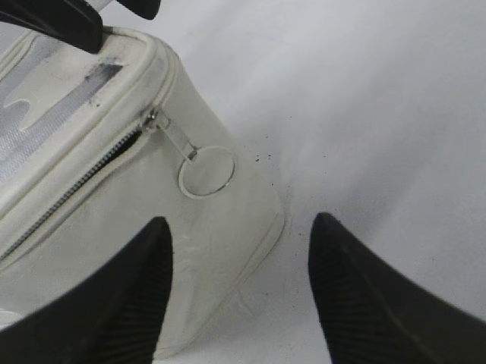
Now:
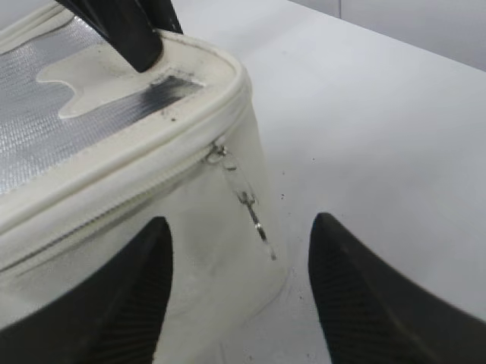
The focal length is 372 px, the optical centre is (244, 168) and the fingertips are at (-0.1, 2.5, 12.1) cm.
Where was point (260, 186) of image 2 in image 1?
[220, 141]
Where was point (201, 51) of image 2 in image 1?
[126, 38]
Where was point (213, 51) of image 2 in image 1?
[135, 35]
